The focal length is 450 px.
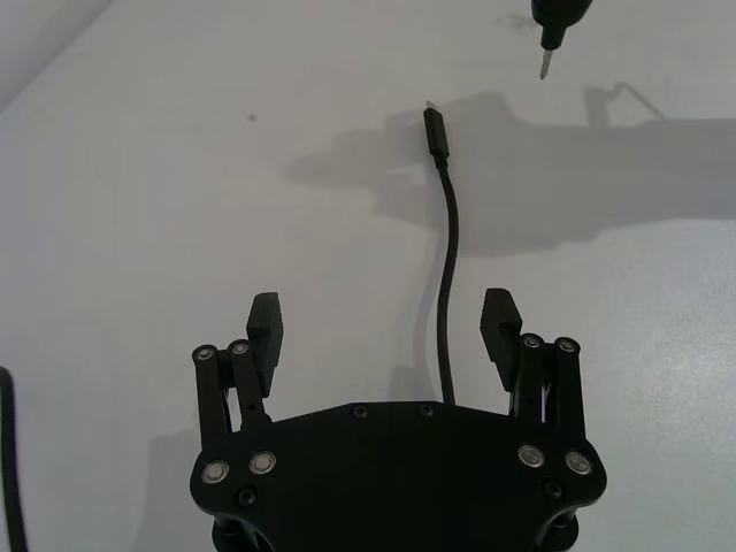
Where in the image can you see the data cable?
(449, 252)

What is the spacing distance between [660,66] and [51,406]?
0.40 m

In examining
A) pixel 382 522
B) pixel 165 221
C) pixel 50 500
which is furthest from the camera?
pixel 165 221

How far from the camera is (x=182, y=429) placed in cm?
21.7

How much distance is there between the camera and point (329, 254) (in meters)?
0.24

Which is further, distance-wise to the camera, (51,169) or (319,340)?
(51,169)

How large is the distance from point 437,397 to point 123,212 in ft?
0.68

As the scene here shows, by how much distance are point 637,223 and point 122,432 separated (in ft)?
0.92

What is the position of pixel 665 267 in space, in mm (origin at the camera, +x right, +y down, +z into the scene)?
(149, -5, 224)

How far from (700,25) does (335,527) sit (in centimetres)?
37.0

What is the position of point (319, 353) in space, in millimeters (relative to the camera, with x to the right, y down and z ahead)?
(-23, 37, 221)

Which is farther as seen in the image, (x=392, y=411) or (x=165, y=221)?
(x=165, y=221)

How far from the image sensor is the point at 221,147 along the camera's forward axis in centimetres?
27.8

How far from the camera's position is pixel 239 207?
0.26m

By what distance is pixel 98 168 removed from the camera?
0.28 metres

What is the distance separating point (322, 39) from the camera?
313 mm

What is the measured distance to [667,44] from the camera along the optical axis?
286 millimetres

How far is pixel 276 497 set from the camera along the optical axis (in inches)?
3.56
